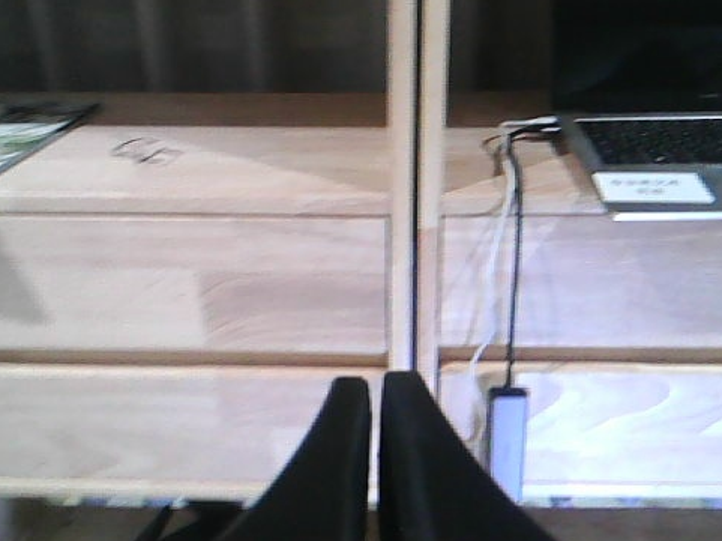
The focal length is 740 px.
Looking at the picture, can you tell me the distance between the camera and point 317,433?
9.7 cm

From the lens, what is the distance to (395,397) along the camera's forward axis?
0.108 meters

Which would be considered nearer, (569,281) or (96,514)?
(569,281)

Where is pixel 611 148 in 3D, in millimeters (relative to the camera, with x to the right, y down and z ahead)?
(222, -108, 651)

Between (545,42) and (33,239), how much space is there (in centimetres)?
60.6

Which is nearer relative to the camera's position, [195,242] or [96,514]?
[195,242]

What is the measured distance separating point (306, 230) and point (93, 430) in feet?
1.031

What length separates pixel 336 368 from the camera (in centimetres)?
69.3

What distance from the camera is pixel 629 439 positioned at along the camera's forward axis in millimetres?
702

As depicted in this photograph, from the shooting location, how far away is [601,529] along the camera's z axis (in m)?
1.149

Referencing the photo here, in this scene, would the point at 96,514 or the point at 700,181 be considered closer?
the point at 700,181

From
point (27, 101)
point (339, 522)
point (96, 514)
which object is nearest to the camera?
point (339, 522)

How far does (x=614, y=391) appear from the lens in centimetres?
67.7

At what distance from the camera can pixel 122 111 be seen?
0.825 meters

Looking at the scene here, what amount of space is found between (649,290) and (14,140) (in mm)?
609

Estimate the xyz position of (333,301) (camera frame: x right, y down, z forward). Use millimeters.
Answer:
(-24, 27, 657)

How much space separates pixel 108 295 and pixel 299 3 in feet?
1.442

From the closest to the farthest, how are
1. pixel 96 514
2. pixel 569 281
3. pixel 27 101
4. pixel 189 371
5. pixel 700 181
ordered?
1. pixel 700 181
2. pixel 569 281
3. pixel 189 371
4. pixel 27 101
5. pixel 96 514

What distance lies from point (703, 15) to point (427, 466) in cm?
76.5

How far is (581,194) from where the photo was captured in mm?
599

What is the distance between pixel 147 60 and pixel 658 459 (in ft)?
2.415

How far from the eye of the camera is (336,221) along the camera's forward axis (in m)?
0.617

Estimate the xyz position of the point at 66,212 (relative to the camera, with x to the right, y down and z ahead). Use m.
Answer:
(-0.247, -0.049, 0.631)
